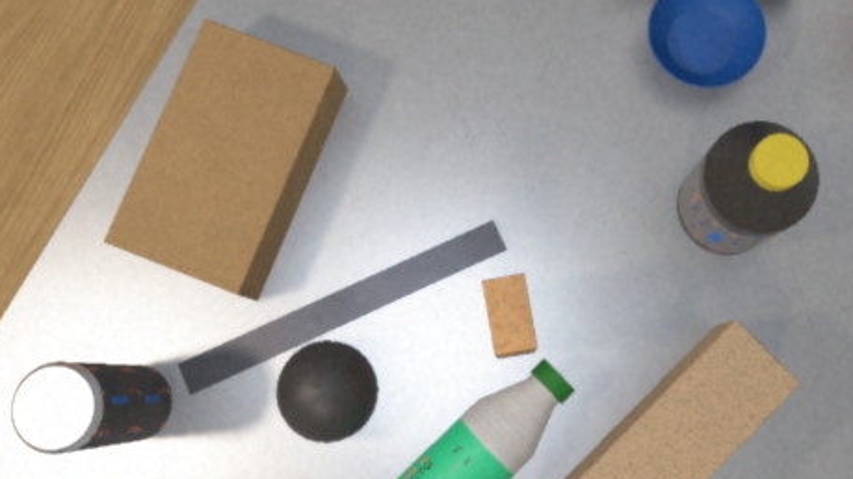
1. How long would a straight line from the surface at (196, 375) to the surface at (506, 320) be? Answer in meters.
0.25
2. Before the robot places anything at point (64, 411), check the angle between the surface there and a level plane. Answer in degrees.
0
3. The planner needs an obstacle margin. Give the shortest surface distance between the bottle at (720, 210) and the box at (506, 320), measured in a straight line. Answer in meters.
0.12
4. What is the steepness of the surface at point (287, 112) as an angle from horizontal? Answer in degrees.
0
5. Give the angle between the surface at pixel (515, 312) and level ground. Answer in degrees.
0
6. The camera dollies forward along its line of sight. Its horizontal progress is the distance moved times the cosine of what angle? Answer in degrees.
81
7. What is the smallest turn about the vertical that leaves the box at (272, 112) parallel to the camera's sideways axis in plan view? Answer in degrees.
68
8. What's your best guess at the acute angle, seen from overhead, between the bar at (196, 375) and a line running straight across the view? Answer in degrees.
24
